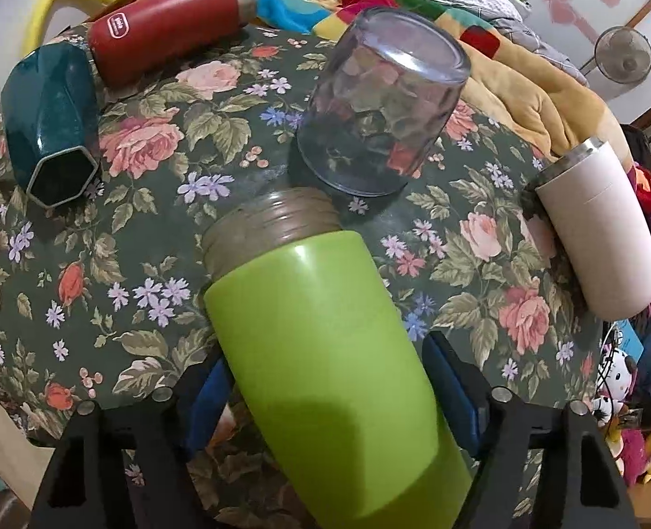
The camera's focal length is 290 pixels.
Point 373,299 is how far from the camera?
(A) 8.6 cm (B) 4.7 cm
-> A
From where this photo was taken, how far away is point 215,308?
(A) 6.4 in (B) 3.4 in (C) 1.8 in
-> B
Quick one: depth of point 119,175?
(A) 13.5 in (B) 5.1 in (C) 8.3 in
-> B
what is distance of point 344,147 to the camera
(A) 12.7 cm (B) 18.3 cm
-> A
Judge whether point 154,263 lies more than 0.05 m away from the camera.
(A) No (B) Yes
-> B
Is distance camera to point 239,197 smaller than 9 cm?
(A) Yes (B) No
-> B
